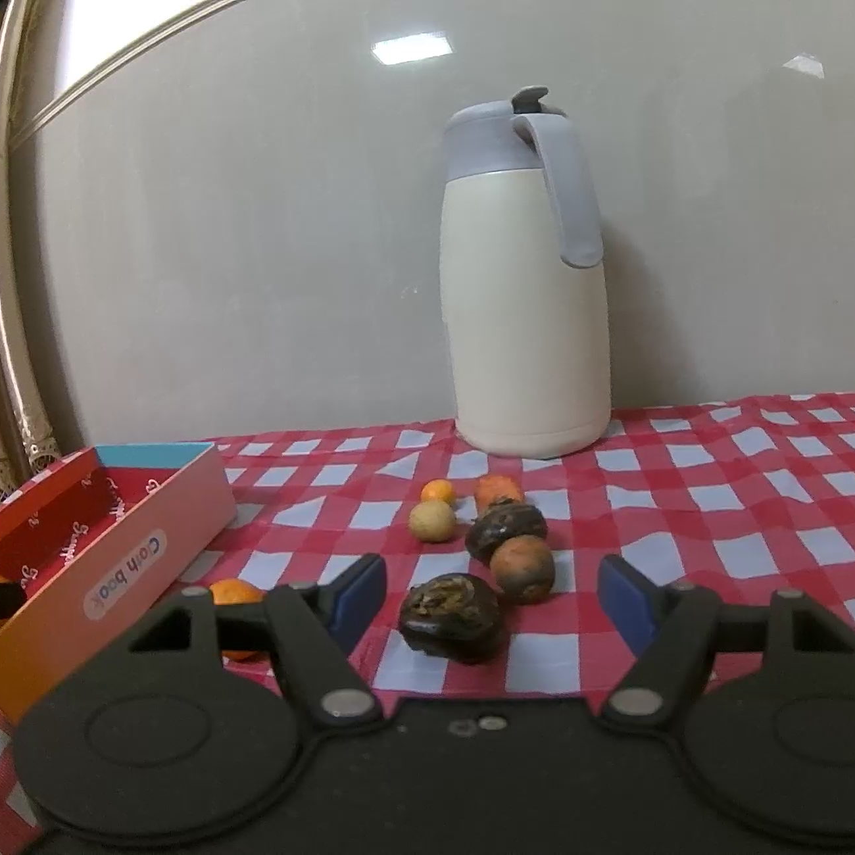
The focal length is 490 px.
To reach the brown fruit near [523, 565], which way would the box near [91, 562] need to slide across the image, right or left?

right

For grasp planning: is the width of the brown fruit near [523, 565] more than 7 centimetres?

no

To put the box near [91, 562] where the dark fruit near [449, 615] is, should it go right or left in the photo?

right

